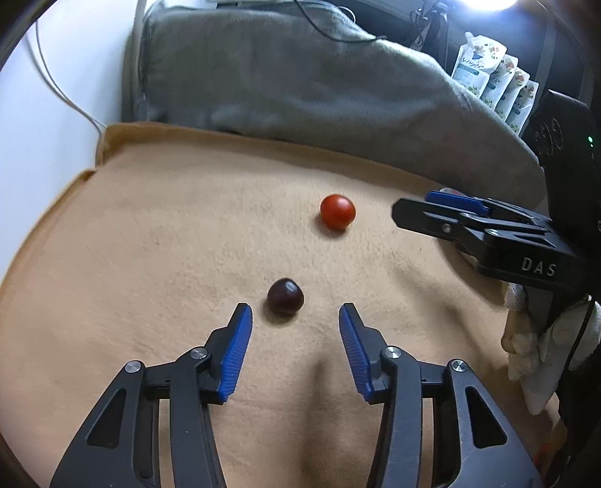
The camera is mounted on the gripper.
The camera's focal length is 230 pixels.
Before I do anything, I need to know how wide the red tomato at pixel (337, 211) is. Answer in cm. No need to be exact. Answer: 3
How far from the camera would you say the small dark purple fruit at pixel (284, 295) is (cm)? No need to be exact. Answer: 14
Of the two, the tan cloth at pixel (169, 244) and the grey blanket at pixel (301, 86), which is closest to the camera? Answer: tan cloth
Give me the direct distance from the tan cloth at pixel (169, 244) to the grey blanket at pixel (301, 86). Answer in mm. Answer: 216
